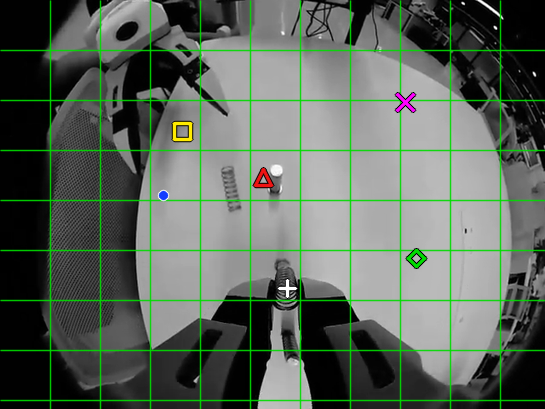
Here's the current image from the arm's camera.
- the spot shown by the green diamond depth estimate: 20.1 centimeters.
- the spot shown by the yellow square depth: 22.9 centimeters.
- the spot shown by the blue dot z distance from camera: 20.5 centimeters.
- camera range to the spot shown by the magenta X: 27.6 centimeters.
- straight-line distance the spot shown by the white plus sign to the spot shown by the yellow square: 25.2 centimeters.
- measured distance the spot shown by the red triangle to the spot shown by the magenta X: 35.4 centimeters.
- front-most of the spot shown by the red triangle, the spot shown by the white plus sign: The spot shown by the white plus sign.
